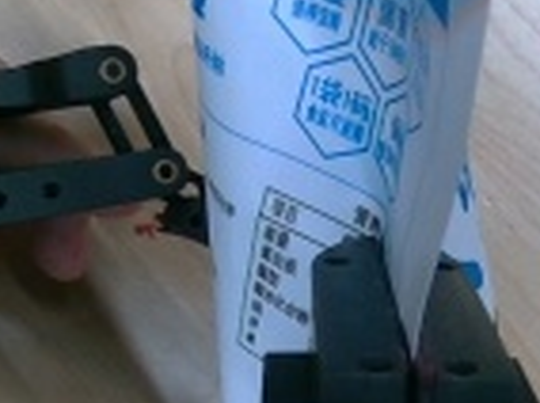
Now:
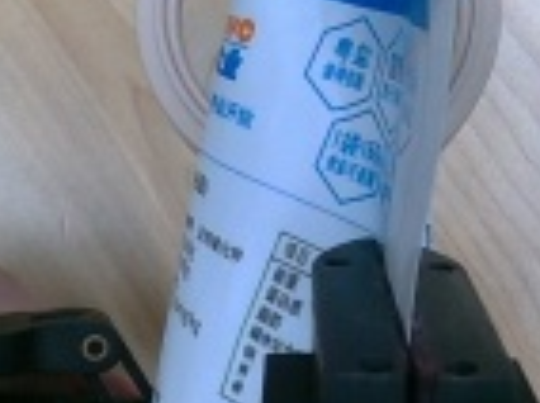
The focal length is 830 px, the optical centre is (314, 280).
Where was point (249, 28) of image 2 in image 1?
moved
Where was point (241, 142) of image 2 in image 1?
moved
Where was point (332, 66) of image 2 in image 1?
moved
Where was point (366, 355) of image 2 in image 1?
on the gripper
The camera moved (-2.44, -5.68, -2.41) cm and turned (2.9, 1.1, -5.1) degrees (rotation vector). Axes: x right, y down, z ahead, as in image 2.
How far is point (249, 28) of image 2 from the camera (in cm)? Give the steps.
In image 1: it moved, so can't triangulate
Depth by eye: about 12.9 cm
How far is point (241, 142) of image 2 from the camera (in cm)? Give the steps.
In image 1: it moved, so can't triangulate
Depth by eye: about 13.4 cm
